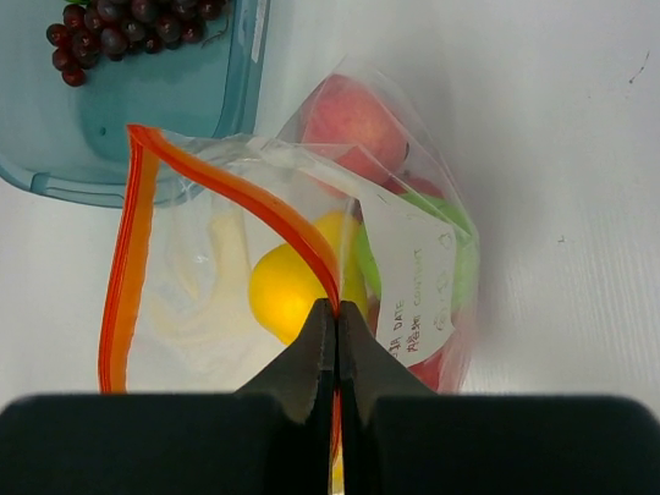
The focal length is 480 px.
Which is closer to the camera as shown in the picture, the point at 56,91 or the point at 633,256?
the point at 633,256

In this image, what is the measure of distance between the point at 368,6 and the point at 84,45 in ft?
0.801

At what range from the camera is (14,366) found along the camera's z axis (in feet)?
1.647

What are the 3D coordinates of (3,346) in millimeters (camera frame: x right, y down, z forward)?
(-343, 104, 506)

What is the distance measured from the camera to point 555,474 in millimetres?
30

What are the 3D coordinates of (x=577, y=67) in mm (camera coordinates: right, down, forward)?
(181, -131, 343)

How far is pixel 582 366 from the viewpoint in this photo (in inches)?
13.62

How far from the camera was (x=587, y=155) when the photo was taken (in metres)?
0.343

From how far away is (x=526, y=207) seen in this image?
0.355 meters

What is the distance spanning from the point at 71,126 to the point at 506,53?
1.313 ft

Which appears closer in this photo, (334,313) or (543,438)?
(543,438)

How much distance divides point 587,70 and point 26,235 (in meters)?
0.534

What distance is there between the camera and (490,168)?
362mm

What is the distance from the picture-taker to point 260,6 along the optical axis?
345 millimetres

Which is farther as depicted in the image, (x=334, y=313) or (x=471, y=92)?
(x=471, y=92)

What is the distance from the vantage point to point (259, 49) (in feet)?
1.229

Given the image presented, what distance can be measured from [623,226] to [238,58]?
0.298 metres
